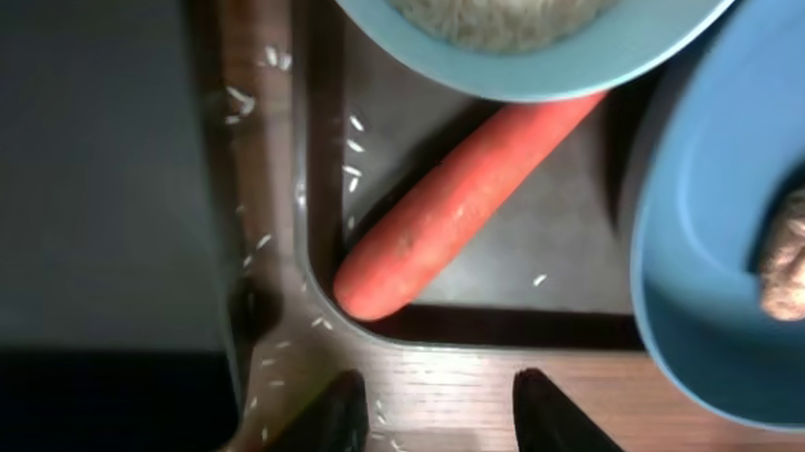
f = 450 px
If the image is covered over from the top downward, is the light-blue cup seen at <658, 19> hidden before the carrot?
Yes.
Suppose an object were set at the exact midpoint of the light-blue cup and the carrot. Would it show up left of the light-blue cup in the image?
Yes.
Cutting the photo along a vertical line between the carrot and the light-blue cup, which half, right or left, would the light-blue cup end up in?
Right.
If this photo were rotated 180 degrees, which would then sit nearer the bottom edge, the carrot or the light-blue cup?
The light-blue cup.
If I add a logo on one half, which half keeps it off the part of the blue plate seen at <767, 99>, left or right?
Left.
